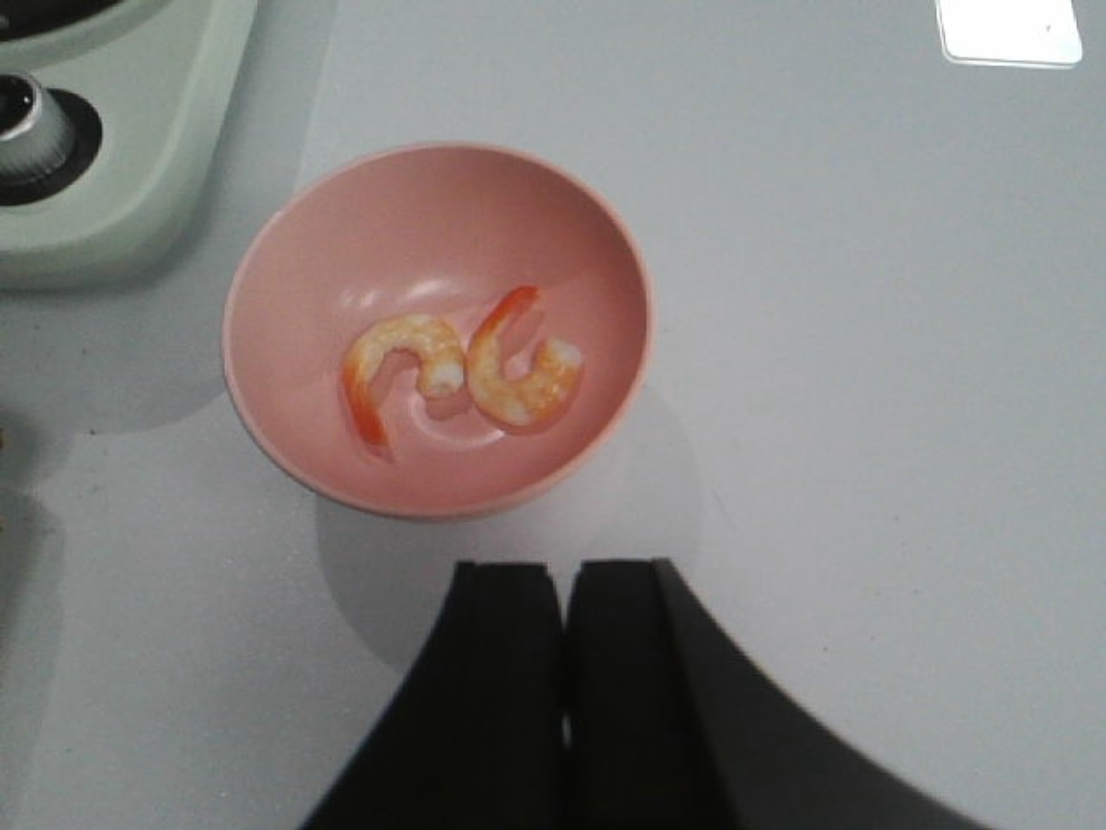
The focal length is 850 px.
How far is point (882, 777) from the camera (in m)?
0.074
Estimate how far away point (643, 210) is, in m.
0.357
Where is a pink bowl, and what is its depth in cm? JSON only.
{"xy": [432, 229], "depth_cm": 31.4}
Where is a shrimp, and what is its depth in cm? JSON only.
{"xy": [531, 398], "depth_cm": 30.5}
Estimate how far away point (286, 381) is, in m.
0.284
